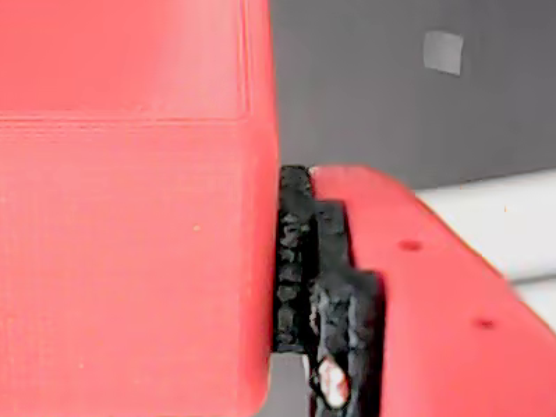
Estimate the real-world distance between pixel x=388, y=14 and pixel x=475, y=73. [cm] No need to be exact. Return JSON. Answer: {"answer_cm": 1}
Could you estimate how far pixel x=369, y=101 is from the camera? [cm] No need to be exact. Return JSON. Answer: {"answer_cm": 9}
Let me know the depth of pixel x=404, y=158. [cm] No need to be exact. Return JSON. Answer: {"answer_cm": 9}
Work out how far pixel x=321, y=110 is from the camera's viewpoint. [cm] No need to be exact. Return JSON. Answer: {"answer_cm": 9}
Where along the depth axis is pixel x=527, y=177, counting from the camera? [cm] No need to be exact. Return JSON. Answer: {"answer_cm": 9}
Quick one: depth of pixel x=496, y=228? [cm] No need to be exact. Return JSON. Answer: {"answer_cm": 10}
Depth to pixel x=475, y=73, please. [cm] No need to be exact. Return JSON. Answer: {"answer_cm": 9}
